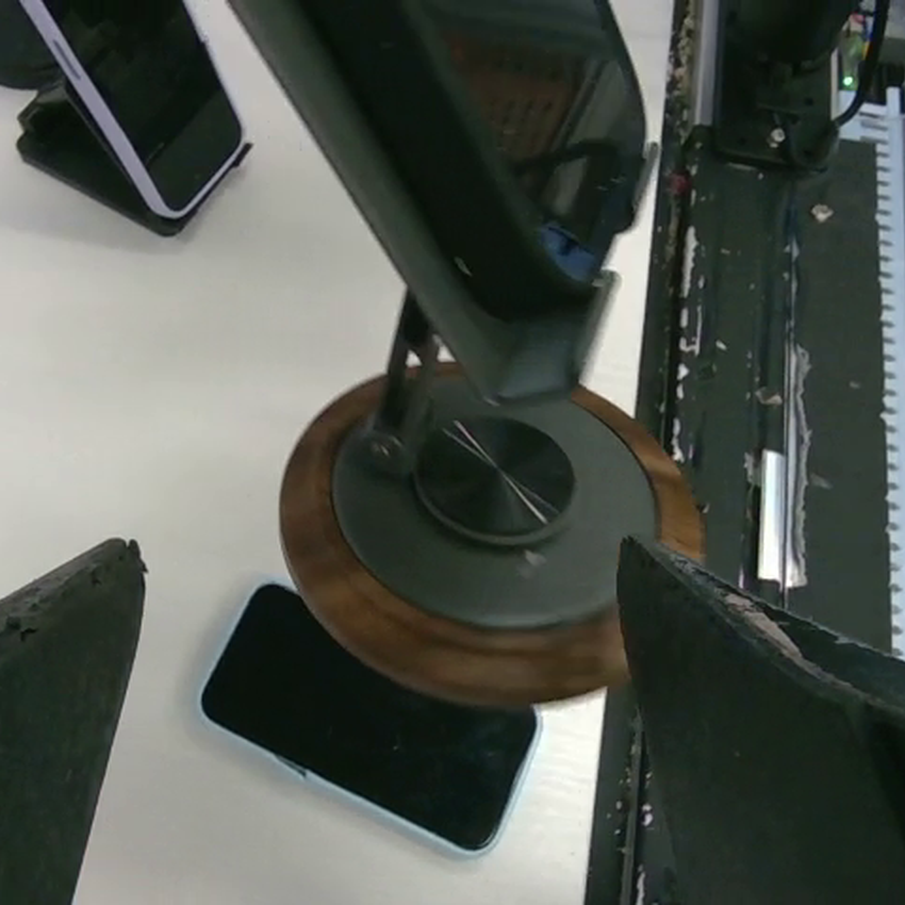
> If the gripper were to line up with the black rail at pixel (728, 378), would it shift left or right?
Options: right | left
right
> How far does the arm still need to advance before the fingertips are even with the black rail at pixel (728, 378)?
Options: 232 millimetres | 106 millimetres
232 millimetres
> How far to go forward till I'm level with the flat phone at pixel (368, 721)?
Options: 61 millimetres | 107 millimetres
61 millimetres
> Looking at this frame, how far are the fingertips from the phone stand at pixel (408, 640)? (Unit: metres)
0.017 metres
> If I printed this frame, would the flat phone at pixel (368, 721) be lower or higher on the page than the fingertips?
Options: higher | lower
lower
